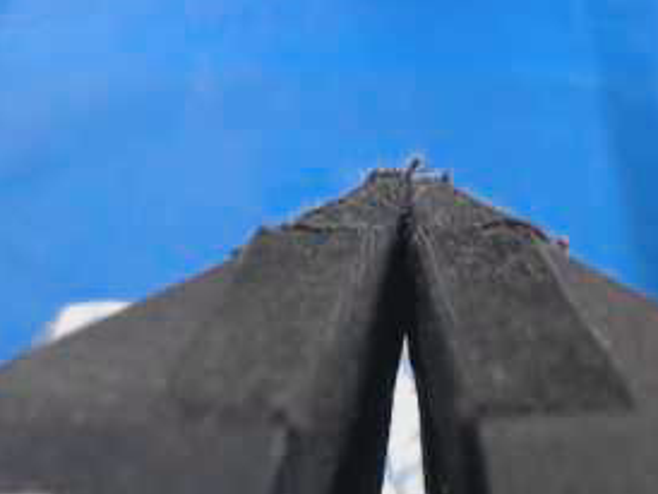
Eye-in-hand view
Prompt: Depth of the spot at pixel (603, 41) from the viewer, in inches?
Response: 27.6in

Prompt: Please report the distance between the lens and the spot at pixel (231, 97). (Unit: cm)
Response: 66.4cm

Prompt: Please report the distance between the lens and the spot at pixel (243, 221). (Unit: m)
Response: 0.591m

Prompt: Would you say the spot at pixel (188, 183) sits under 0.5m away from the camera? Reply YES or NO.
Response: NO

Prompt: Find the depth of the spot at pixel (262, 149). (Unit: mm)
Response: 633mm

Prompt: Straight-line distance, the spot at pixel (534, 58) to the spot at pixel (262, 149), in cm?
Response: 14.1cm

